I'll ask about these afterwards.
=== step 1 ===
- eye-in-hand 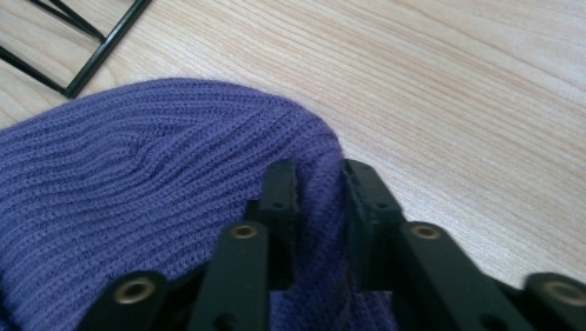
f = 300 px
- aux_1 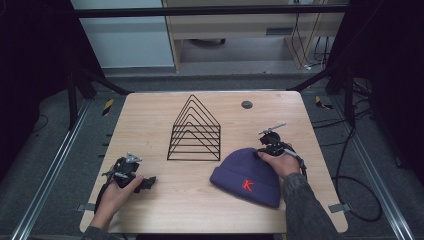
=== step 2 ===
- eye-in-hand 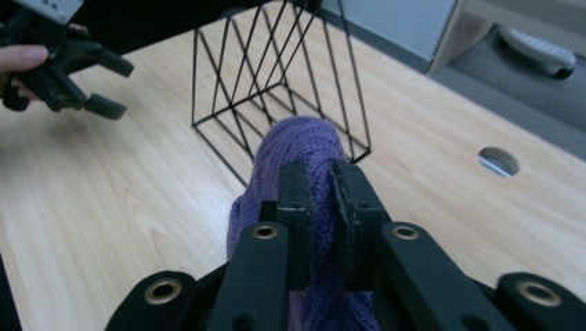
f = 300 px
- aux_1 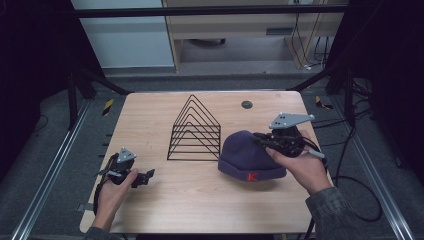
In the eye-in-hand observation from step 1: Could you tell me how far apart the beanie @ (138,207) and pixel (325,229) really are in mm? Approx. 66mm
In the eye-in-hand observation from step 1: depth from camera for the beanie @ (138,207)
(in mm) Approx. 105mm
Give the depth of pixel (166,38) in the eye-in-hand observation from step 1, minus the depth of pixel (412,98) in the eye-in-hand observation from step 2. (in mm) -313mm
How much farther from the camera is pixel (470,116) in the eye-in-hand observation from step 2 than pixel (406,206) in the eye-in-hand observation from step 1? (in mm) 326mm
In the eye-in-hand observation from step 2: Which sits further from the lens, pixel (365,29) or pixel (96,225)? Pixel (365,29)
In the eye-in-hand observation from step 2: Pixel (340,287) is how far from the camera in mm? Approx. 89mm
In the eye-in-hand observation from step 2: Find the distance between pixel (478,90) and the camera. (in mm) Approx. 1421mm
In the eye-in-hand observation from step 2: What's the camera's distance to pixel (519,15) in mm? Approx. 1121mm
